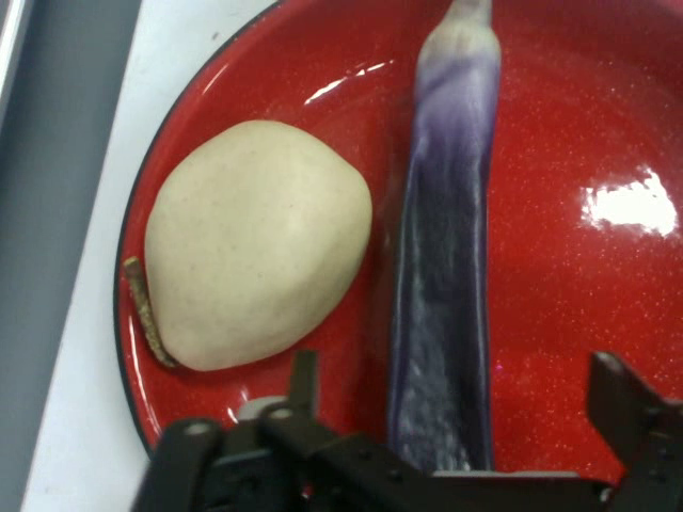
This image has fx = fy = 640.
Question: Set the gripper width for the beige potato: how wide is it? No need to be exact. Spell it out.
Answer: Nine centimetres

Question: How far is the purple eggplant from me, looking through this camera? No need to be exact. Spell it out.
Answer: Twenty-two centimetres

